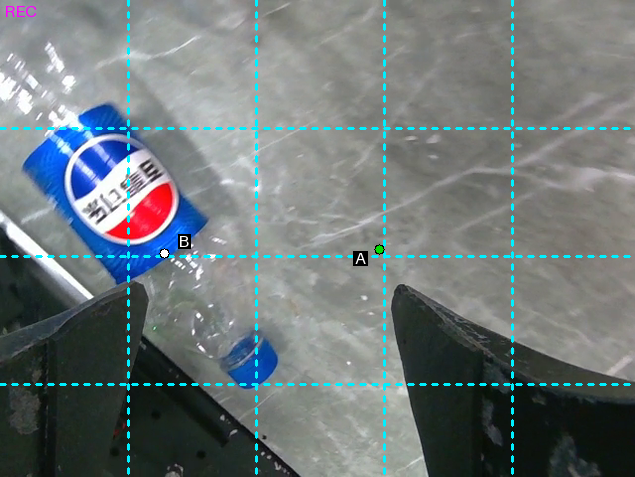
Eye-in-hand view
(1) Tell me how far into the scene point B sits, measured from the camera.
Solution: Around 20.6 centimetres
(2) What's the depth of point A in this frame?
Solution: Around 26.3 centimetres
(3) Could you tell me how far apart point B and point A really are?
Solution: Around 12.7 centimetres
